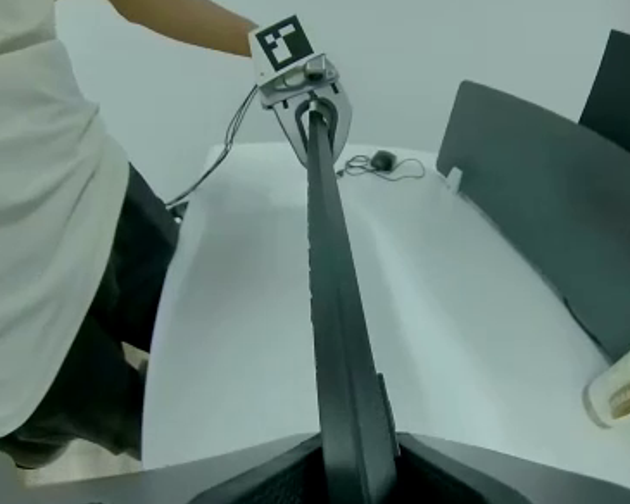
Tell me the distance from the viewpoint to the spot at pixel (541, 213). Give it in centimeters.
35.3
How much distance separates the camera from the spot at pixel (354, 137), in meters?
0.856
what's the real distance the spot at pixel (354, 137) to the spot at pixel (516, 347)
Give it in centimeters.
79.6
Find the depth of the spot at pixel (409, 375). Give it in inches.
9.5
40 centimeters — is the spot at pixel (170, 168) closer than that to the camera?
nope
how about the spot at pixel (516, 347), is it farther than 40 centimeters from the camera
nope
